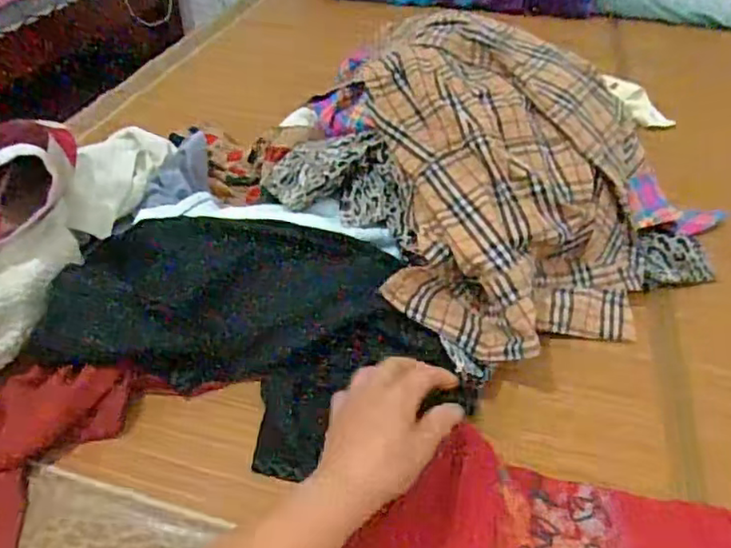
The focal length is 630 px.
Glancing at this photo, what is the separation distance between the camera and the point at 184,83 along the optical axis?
1.20 m

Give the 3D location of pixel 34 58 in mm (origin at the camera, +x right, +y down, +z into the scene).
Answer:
(-950, -619, 1764)

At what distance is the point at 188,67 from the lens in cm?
123.5

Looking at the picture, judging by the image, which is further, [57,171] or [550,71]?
[550,71]

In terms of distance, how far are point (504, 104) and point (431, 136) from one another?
90mm

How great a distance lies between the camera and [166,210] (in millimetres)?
756

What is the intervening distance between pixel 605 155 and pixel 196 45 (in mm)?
927

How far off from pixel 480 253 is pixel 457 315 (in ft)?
0.24

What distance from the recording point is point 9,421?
54.0 centimetres

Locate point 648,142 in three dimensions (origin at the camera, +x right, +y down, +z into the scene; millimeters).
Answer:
(642, -299, 1475)

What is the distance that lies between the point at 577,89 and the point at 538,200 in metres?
0.18

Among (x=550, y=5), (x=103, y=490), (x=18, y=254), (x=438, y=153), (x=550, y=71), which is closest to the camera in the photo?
(x=103, y=490)

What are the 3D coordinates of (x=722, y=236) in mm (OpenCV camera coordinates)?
(462, -48, 845)

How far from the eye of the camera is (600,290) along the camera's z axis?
2.275 feet

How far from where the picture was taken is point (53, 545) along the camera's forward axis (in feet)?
1.57

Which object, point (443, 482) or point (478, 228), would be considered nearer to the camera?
point (443, 482)

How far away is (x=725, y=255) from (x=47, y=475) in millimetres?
807

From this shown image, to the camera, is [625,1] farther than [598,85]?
Yes

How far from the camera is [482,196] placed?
61.9 cm

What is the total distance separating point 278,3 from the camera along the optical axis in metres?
1.50

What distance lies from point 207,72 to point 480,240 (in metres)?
0.85

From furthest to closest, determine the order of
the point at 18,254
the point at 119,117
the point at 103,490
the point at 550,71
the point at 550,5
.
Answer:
the point at 550,5 → the point at 119,117 → the point at 550,71 → the point at 18,254 → the point at 103,490

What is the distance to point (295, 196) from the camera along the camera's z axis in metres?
0.71
